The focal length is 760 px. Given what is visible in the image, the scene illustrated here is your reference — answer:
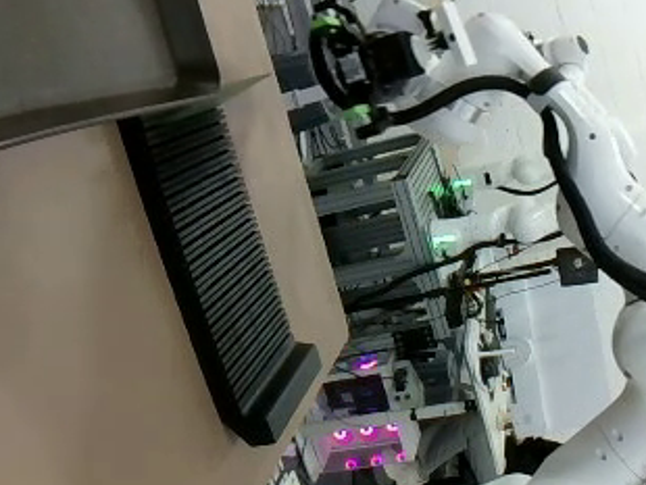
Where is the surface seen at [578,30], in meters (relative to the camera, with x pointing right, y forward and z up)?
(1.451, 4.100, 1.259)

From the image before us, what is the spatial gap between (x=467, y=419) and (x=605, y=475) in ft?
6.93

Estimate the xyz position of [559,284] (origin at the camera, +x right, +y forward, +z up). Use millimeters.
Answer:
(779, 2407, -129)

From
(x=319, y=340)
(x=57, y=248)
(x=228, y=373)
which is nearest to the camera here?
(x=57, y=248)

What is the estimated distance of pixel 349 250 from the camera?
2835 millimetres

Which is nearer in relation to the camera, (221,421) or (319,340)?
(221,421)

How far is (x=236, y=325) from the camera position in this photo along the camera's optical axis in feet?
2.42

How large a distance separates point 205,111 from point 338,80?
0.528 feet

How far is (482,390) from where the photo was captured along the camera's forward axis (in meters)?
2.65

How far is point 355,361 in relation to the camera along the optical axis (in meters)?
2.95

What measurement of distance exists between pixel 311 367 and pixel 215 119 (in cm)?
30.2

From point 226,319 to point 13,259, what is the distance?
0.27 metres

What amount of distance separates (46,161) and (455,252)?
2.12m

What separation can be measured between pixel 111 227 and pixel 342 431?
8.053 feet

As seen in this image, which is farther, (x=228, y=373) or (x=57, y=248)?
(x=228, y=373)

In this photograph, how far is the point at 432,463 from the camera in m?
3.29

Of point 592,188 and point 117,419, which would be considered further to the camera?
point 592,188

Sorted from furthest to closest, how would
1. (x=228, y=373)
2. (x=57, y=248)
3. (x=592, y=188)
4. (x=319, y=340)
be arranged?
(x=319, y=340) → (x=592, y=188) → (x=228, y=373) → (x=57, y=248)

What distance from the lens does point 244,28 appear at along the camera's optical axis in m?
0.96

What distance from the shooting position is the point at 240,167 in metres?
0.83

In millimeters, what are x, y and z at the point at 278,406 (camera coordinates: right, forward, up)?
(-47, 754, -166)

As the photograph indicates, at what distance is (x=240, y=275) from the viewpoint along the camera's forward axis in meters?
0.78

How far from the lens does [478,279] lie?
2.62m
